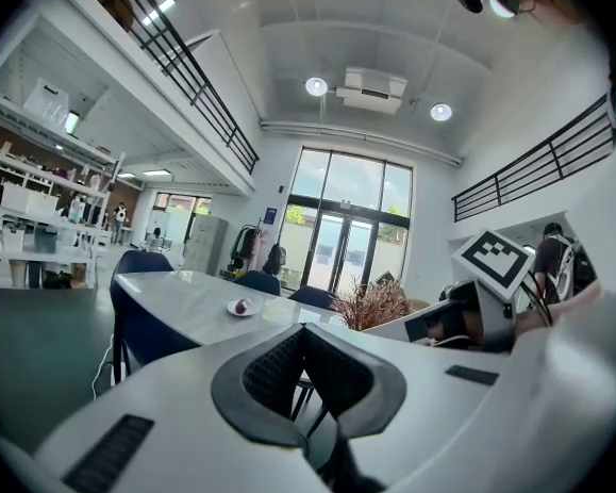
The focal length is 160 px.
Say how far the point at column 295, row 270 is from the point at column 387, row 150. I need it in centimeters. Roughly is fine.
The point at column 295, row 270 and the point at column 387, row 150 sit about 448 cm from each other.
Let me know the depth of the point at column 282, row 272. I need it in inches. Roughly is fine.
The estimated depth of the point at column 282, row 272 from the camera is 171 in.
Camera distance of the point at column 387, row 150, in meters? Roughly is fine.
The point at column 387, row 150 lies at roughly 4.15 m from the camera.
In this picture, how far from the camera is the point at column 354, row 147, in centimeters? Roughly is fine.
From the lens, the point at column 354, row 147 is about 423 cm away.
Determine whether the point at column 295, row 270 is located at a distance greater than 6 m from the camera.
No.
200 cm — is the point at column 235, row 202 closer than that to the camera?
No.
